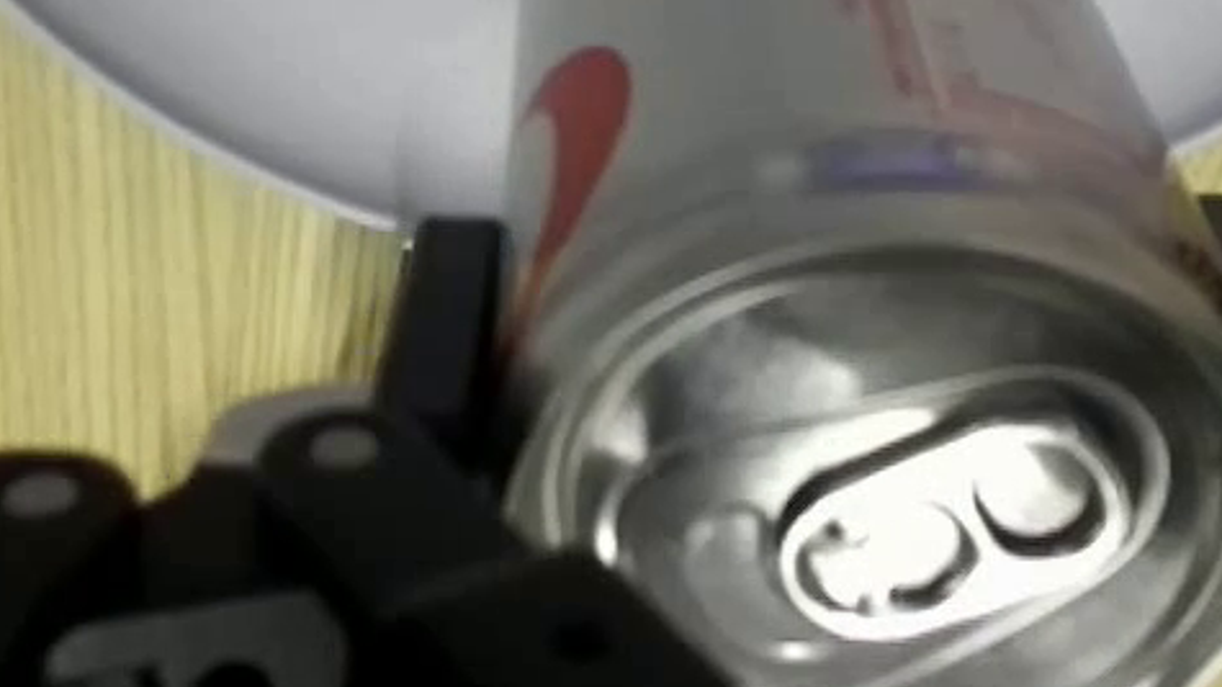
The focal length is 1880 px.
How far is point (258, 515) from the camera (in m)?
0.118
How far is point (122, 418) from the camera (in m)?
0.327
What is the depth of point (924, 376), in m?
0.131
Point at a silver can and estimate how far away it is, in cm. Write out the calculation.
Position in the image: (886, 356)
Edges: (510, 218), (1197, 218)
Span in the image = 1197 − 510 = 687 px
Physical span ≈ 5.2 cm
Depth = focal length × physical span / span in the image = 1880 × 5.2 / 687 = 14.2 cm
